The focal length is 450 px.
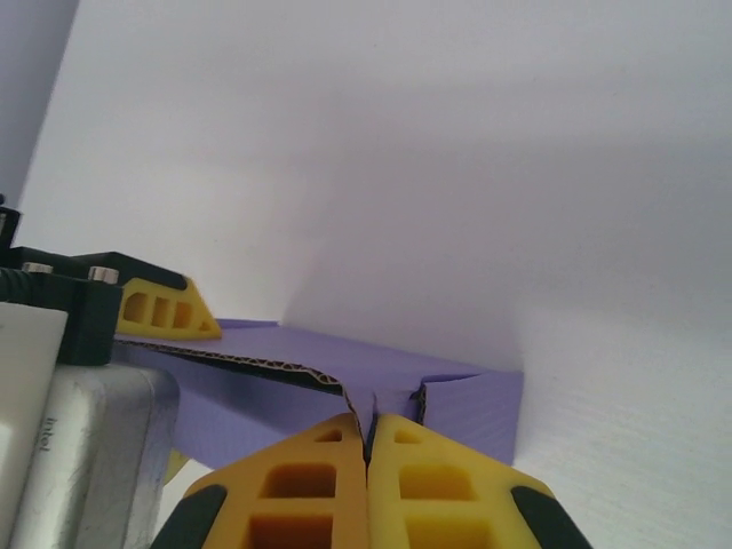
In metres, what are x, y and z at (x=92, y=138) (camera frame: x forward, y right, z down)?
(0.475, -0.297, -0.145)

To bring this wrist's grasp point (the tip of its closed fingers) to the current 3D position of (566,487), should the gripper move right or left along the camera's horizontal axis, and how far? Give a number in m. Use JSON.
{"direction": "right", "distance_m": 0.079}

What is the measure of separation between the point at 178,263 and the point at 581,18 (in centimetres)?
30.8

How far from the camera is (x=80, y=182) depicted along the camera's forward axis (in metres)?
0.473

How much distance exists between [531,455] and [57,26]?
0.738m

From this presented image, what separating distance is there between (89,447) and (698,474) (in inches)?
7.49

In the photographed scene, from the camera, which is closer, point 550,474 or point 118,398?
point 118,398

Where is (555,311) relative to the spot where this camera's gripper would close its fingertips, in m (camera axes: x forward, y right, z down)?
(0.100, 0.080, -0.019)

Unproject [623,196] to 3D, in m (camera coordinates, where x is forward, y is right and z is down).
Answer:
(0.187, 0.108, -0.033)

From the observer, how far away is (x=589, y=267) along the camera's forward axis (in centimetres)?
19.0

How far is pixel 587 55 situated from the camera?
0.206 meters

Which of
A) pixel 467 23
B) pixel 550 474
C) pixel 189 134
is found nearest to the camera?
pixel 550 474

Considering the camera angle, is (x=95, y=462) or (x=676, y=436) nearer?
(x=95, y=462)

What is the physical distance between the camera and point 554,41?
216 mm

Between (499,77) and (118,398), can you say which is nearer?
(118,398)

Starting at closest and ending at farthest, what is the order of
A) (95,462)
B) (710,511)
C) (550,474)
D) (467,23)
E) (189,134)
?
(95,462) → (710,511) → (550,474) → (467,23) → (189,134)

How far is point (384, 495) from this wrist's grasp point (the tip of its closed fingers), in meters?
0.032

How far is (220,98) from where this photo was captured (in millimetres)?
359

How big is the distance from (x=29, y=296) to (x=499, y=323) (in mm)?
176

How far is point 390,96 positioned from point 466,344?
5.97 inches

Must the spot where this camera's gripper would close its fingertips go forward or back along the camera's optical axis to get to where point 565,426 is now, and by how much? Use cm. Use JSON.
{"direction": "forward", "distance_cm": 9.0}

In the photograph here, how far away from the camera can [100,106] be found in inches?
18.83

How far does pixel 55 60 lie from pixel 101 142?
23.3cm

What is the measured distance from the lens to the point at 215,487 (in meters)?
0.064

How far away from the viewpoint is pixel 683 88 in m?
0.182

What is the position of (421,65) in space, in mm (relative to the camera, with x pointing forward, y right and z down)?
(256, 30, -120)

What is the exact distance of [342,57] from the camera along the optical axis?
0.956 ft
